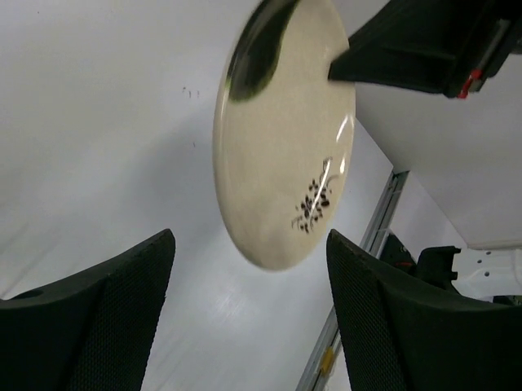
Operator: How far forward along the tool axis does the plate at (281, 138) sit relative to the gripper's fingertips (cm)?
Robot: That'd be 5.6 cm.
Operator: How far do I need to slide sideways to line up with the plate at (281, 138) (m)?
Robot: It's 0.017 m right.
